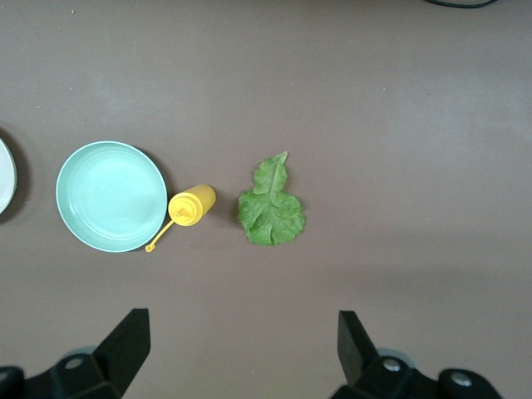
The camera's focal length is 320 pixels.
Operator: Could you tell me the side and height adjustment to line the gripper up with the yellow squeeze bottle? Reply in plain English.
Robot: You'd go 9.3 centimeters to the left and 2.2 centimeters up.
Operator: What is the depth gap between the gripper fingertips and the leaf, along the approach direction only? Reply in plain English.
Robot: Roughly 41.3 centimeters.
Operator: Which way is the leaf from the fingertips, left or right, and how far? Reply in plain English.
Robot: Roughly 2.2 centimeters to the right for the leaf.
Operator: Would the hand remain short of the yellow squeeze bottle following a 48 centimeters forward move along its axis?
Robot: nope
